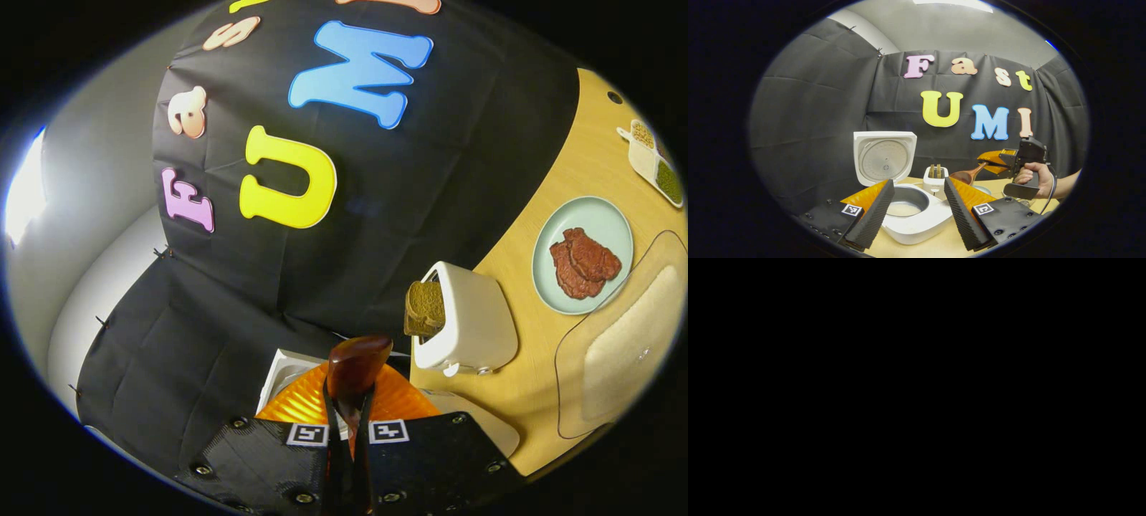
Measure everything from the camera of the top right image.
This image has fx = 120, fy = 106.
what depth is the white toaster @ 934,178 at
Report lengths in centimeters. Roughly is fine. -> That's 55 centimeters.
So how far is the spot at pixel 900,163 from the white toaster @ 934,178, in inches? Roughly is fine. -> 9 inches
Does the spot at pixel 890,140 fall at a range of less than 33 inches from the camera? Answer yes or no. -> Yes.
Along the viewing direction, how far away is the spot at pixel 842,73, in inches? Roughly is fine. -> Depth: 27 inches.
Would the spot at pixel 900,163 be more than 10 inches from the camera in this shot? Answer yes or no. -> Yes.
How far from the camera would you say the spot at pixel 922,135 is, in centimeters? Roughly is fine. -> 96 centimeters or so.
